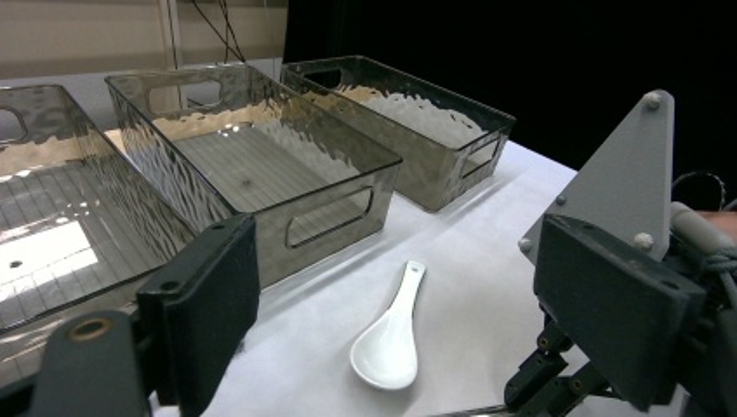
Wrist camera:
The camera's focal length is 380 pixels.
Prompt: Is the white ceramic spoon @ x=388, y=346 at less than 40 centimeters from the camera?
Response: yes

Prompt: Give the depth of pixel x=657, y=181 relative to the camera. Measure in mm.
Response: 136 millimeters, roughly.

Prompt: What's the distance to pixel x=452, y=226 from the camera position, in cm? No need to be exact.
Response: Roughly 38 centimeters.

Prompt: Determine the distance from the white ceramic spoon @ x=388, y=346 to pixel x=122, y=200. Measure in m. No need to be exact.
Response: approx 0.24 meters

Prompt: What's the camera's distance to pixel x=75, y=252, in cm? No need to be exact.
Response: Pixel x=75, y=252 sits about 27 centimeters away.

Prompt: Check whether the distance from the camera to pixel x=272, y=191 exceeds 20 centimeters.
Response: yes

